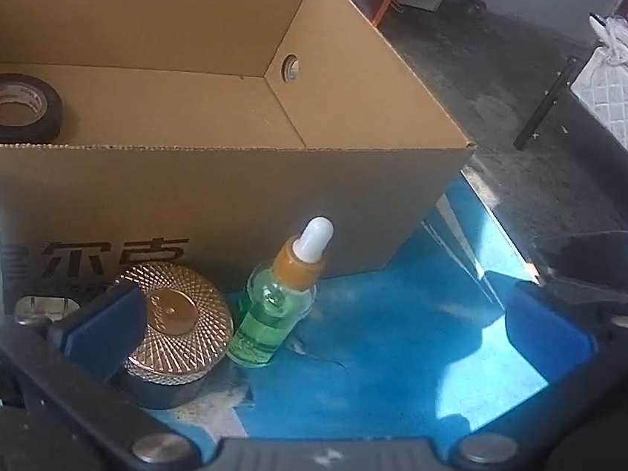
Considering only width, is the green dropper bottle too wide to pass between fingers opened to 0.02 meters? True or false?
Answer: true
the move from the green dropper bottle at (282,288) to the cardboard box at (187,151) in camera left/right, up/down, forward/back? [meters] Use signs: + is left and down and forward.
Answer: +0.035, -0.062, -0.033
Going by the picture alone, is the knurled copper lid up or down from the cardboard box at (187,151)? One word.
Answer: down
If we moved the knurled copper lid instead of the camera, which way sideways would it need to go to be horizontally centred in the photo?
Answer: right
